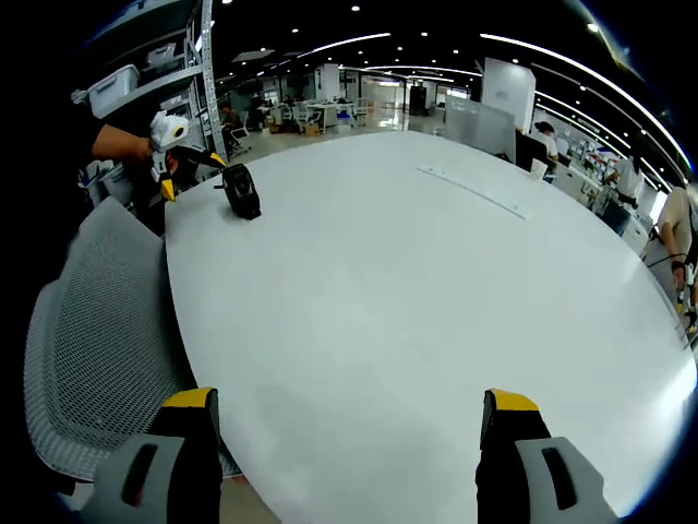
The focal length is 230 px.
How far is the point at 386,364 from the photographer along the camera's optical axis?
18.1cm

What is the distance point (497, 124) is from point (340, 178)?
41.85 inches

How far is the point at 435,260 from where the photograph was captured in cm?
26.5

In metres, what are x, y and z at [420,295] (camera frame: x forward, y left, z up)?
(0.230, -0.069, -0.019)

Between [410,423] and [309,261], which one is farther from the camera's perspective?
[309,261]

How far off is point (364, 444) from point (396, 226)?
0.869 feet

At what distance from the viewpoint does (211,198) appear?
0.416m

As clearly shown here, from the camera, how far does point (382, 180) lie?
418 millimetres

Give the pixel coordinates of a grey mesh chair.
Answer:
(97, 326)

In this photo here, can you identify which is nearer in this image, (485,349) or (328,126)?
(485,349)

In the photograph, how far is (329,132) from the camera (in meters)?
3.794

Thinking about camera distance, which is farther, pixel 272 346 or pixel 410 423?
pixel 272 346

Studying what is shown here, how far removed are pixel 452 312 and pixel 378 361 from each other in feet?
0.296

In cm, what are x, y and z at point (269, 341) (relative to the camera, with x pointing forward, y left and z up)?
(19.5, 7.6, -5.9)

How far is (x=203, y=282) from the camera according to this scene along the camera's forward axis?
0.804 feet

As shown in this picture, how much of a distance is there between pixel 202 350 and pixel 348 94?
233.87 inches

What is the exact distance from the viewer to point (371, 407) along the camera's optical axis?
0.512 ft

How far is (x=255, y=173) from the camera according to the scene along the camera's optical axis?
500mm
